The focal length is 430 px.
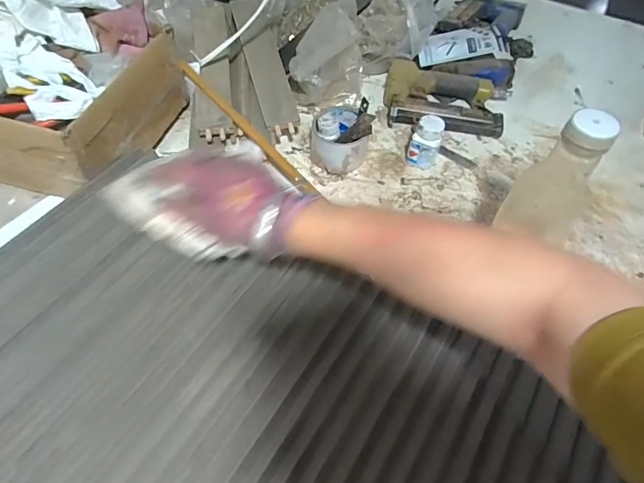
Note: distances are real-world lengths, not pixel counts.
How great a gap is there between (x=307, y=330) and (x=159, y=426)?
15.2cm

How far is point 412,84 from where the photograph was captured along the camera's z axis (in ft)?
2.430

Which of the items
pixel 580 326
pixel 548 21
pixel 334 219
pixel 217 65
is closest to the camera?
pixel 580 326

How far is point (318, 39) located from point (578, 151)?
17.17 inches

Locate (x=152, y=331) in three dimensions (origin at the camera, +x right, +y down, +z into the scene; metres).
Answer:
(-0.162, 0.086, 0.413)

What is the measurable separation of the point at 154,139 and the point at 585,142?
1.769 ft

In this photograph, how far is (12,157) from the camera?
525 millimetres

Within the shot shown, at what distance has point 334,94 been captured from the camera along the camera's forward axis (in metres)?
0.758

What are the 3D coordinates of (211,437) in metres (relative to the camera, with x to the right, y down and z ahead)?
(-0.093, 0.164, 0.361)

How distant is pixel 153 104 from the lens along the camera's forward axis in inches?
23.86

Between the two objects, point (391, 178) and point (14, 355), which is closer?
point (14, 355)

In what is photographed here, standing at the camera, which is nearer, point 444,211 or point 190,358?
point 190,358

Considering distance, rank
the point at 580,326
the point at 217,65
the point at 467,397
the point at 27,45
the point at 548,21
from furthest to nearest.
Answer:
the point at 548,21 → the point at 217,65 → the point at 27,45 → the point at 467,397 → the point at 580,326

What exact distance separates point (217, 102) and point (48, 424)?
1.502ft

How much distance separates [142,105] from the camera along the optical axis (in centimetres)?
58.2

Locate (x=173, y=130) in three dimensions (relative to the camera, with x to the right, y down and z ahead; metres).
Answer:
(-0.238, -0.178, 0.692)

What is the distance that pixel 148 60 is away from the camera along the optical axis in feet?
1.881

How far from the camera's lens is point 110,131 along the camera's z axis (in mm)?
532

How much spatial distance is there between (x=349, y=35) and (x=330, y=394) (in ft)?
1.779

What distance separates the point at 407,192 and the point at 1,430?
1.735 ft

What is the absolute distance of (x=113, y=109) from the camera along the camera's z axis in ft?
1.740

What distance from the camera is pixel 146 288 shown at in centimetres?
43.9

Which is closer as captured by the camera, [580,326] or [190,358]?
[580,326]
